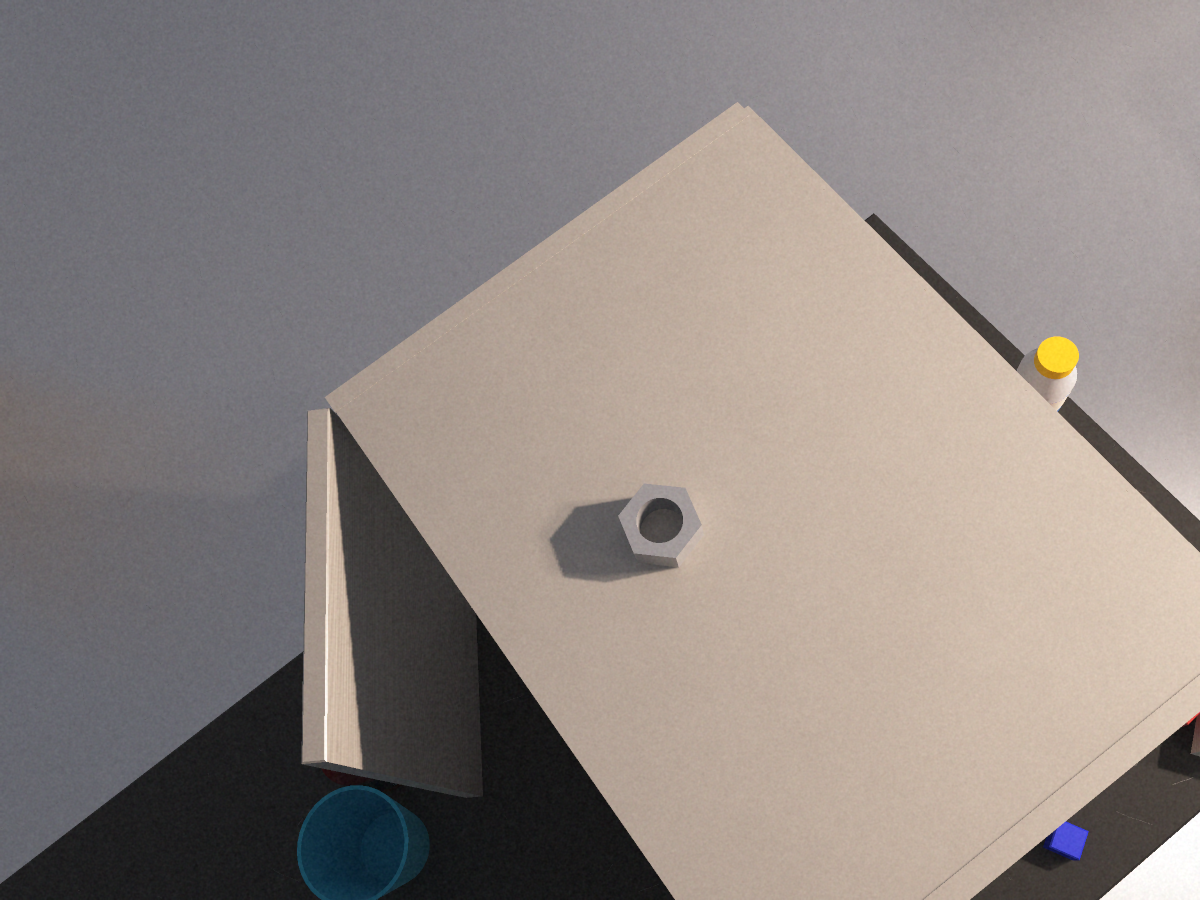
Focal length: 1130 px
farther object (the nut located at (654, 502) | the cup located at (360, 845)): cup
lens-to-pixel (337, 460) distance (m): 0.67
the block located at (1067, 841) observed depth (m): 0.83
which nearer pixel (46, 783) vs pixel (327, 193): pixel (46, 783)
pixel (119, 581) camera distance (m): 1.78
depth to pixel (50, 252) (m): 2.02
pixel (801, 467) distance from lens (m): 0.61
